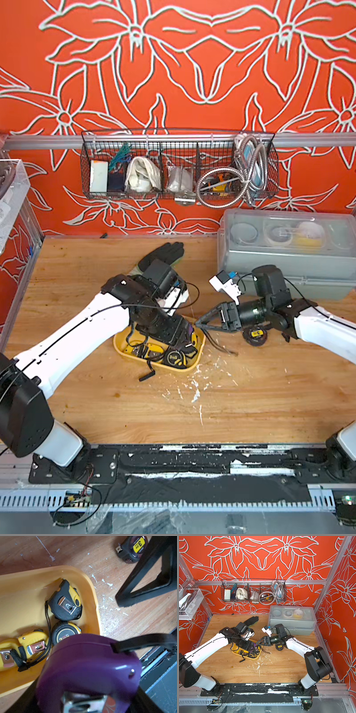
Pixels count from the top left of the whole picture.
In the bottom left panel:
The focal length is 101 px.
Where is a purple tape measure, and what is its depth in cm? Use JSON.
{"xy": [87, 665], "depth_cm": 5.4}
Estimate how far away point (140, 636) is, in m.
0.06
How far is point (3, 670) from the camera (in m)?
0.20
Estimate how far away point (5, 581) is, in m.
0.15
